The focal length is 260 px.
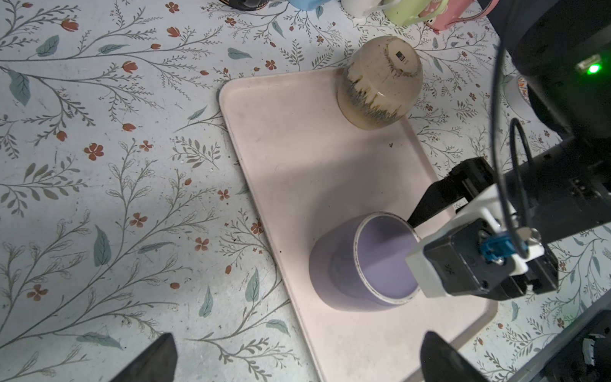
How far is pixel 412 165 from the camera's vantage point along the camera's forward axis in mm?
392

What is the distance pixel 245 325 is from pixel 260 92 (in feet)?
0.859

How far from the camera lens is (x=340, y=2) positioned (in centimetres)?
47.2

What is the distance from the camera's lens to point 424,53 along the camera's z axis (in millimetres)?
510

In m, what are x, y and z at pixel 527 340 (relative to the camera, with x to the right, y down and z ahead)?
(0.305, 0.193, 0.357)

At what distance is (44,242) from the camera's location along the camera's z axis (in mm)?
212

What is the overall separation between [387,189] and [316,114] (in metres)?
0.139

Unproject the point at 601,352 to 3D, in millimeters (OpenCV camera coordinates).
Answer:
(403, 206, 355)

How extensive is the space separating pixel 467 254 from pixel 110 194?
0.981 feet

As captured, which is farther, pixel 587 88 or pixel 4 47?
pixel 4 47

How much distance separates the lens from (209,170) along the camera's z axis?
11.16 inches

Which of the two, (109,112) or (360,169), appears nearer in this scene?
(109,112)

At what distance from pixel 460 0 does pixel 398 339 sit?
0.557 m

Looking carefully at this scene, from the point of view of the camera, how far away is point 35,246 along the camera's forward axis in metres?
0.208

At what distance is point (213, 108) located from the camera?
31.2 cm

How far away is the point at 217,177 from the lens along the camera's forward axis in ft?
0.932

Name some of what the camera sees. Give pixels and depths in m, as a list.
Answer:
- beige cup (379, 86): 0.314 m

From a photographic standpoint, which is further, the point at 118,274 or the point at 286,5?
the point at 286,5
